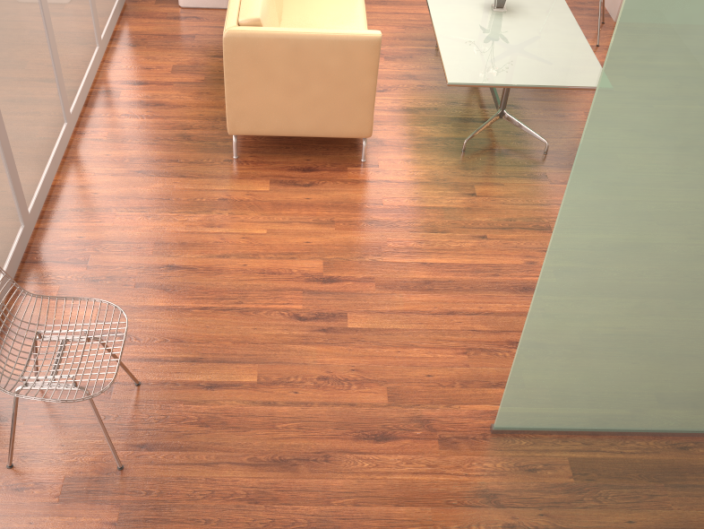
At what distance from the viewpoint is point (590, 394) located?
127 inches

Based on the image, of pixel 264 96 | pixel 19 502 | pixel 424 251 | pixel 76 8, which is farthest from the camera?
pixel 76 8

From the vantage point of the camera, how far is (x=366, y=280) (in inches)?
160

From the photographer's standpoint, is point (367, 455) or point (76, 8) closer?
point (367, 455)

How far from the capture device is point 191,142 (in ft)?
16.3

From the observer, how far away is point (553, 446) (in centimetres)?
334

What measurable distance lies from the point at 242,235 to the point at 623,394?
2.12 m

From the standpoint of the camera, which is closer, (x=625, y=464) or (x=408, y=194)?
(x=625, y=464)

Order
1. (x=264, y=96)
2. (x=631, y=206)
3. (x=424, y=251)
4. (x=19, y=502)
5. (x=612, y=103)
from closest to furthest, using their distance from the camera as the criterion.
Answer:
(x=612, y=103), (x=631, y=206), (x=19, y=502), (x=424, y=251), (x=264, y=96)

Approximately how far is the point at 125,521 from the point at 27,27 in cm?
265

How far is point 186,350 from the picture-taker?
3623mm

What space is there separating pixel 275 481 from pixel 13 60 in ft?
8.08

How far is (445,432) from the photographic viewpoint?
3354mm

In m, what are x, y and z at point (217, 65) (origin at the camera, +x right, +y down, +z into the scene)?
(-0.97, -1.42, 5.76)

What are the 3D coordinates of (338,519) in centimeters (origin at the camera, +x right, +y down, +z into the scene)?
(-5, 99, 299)

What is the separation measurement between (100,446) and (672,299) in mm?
2295

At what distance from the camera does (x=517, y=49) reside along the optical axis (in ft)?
16.1

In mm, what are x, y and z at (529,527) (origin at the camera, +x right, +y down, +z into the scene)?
(690, 1019, 3025)

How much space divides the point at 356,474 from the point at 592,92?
370cm

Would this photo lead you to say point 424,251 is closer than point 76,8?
Yes

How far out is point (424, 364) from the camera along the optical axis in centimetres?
365

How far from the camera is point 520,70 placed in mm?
4705

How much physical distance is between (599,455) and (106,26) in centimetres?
456
